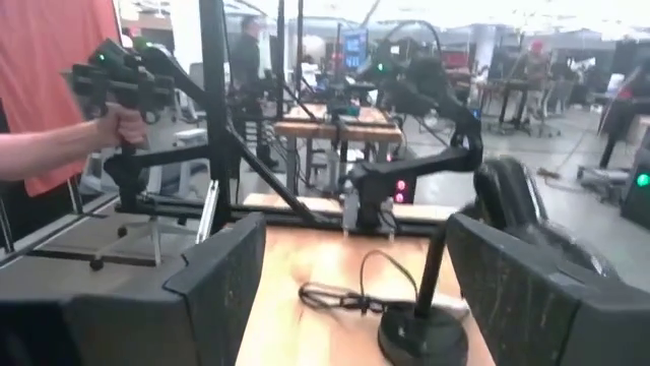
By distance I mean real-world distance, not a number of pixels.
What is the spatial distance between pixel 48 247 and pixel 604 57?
604.7cm

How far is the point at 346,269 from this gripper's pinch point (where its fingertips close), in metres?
0.566

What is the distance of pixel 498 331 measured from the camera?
0.265 ft

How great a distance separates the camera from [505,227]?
32.1 cm

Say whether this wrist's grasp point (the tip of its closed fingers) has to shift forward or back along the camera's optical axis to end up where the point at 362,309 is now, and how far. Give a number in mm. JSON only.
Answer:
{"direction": "forward", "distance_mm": 398}

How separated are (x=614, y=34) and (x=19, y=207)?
6140 mm

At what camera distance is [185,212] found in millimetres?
826

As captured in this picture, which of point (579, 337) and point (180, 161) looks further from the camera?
point (180, 161)

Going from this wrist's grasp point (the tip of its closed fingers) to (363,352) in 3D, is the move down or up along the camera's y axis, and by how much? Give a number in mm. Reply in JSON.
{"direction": "down", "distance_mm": 222}

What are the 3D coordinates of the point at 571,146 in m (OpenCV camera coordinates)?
(3.354, -0.482, 4.430)

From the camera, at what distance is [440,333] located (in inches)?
18.04

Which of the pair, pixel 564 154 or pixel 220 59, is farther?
pixel 564 154

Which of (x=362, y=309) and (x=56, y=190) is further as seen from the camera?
(x=56, y=190)

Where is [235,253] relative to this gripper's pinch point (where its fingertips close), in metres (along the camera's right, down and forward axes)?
(-0.033, 0.000, -0.024)

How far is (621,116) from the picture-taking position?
3384 millimetres

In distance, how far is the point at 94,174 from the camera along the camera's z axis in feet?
6.194

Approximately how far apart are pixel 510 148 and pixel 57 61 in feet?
15.665

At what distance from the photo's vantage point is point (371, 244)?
75.0cm

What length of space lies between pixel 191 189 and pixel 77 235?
103.5 centimetres

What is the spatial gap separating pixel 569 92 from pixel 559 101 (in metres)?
0.156

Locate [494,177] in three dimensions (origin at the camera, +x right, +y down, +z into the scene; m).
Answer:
(0.174, -0.005, 0.335)

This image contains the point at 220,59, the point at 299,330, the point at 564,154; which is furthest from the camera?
the point at 564,154

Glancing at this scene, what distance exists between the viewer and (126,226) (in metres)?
2.324

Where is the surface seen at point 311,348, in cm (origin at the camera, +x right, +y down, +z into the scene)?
(-1.7, 23.6, 46.9)

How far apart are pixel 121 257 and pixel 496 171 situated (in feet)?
7.450

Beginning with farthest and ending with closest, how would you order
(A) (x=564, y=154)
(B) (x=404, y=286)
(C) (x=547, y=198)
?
(A) (x=564, y=154)
(C) (x=547, y=198)
(B) (x=404, y=286)

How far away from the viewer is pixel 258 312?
533mm
